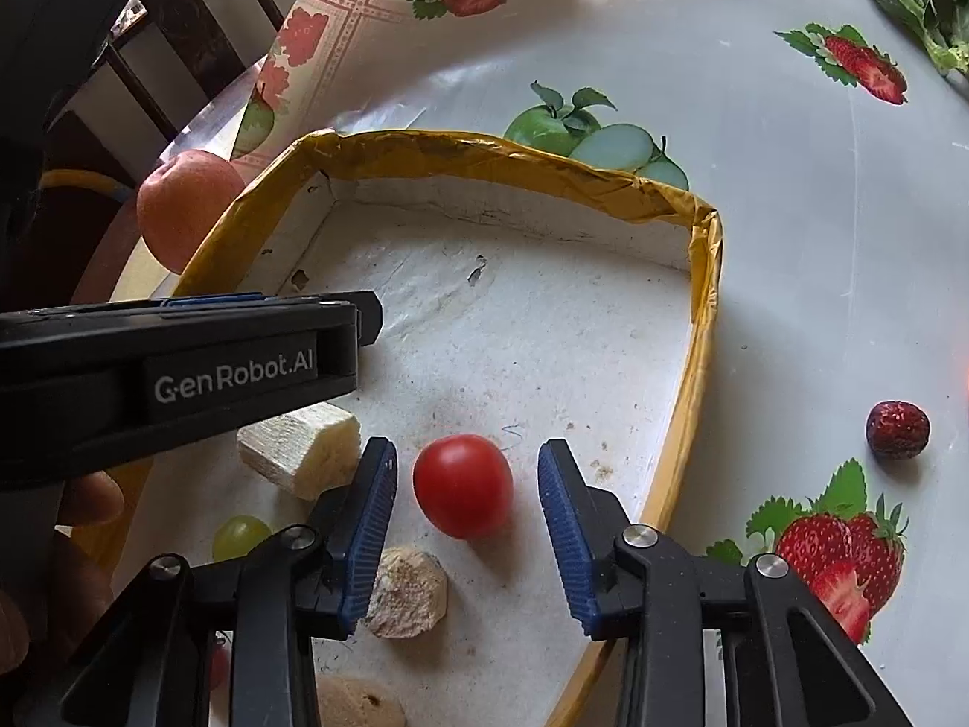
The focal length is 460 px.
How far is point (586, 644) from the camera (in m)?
0.11
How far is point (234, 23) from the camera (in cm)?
79.4
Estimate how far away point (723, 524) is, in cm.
12.1
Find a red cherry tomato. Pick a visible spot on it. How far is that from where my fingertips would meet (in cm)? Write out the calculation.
Where the fingertips would meet: at (468, 457), depth ~ 12.9 cm
Red cherry tomato: at (461, 473), depth ~ 12.5 cm
Forward = object depth - fingertip depth = 12.5 - 12.9 = -0.4 cm
Right of the fingertips ~ -0.2 cm
Down from the fingertips ~ 0.3 cm
Total distance = sqrt(forward**2 + right**2 + down**2) = sqrt((-0.4)**2 + (-0.2)**2 + 0.3**2) = 0.5 cm
